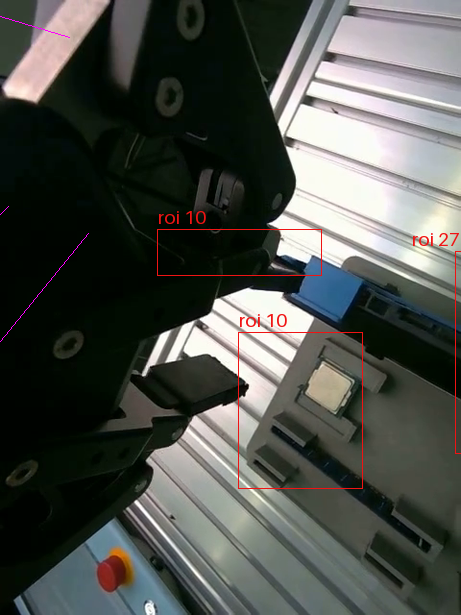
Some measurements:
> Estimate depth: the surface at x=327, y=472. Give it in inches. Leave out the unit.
12
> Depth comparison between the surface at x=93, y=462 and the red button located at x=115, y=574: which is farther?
red button located at x=115, y=574
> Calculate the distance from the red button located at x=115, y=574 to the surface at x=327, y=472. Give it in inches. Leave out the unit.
10
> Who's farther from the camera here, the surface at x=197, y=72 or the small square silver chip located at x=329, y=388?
small square silver chip located at x=329, y=388
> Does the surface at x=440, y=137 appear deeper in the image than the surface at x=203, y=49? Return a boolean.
true
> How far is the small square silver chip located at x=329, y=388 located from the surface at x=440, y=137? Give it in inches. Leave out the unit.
8
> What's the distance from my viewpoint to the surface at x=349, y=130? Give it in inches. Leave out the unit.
13
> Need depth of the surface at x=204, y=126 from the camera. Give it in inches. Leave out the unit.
3
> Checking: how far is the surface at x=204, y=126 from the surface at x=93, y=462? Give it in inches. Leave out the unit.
3
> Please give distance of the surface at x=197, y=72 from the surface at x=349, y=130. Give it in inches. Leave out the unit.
12
